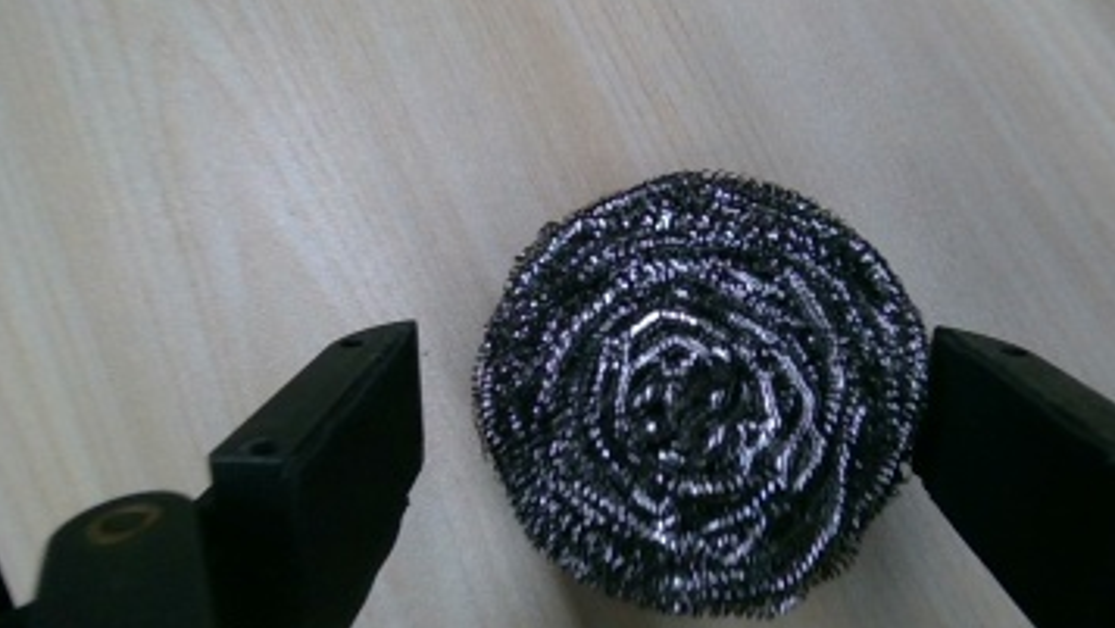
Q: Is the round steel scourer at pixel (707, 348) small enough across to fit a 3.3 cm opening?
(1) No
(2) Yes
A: (1)
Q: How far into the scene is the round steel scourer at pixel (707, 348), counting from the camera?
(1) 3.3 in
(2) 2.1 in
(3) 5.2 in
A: (1)
